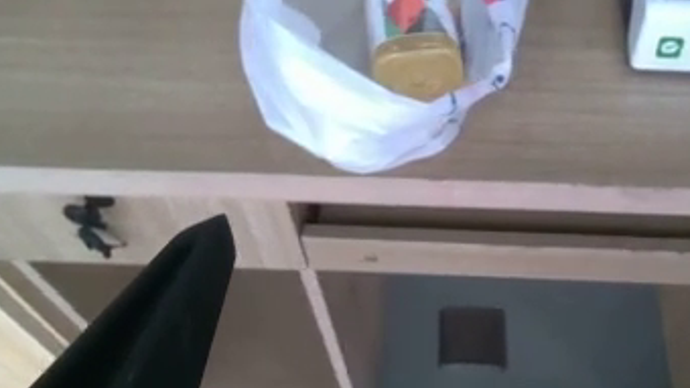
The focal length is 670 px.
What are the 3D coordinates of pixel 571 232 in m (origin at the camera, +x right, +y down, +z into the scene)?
(0.184, 0.032, 0.532)

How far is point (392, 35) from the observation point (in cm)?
45.6

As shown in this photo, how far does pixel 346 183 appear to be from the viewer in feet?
1.537

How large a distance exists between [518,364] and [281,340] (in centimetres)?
40.2

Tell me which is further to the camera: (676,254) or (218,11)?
(218,11)

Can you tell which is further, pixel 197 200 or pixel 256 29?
pixel 197 200

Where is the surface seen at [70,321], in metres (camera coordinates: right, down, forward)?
(-0.319, 0.152, 0.816)

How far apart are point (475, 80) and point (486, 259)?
0.158 m

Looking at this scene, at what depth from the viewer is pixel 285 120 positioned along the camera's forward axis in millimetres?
436

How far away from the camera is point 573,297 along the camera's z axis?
117.4 centimetres

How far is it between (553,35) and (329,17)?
0.180 meters

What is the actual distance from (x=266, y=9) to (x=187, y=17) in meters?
0.205

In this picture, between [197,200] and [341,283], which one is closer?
[197,200]

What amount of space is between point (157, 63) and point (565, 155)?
1.050 feet

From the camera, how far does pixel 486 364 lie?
43.54 inches

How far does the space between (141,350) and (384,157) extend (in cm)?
35.4

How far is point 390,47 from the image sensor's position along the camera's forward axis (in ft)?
1.480

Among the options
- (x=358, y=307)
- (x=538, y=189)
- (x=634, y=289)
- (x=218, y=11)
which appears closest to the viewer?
(x=538, y=189)

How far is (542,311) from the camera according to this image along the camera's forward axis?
1159 millimetres

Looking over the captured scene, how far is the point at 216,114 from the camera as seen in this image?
51.4 cm

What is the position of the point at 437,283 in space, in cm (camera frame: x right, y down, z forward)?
(16.9, 16.6, 121.8)

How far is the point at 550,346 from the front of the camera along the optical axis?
43.92 inches

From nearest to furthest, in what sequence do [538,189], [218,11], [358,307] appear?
[538,189]
[218,11]
[358,307]
